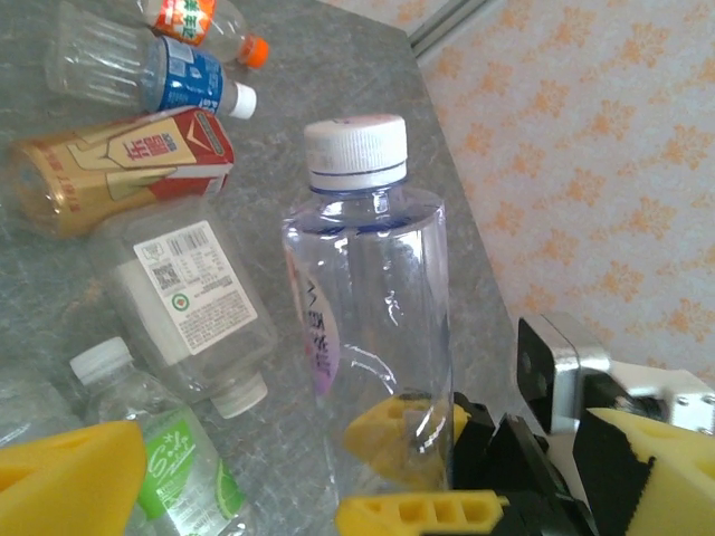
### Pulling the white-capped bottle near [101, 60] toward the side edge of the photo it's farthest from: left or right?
Right

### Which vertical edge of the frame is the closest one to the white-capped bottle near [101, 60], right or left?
Left

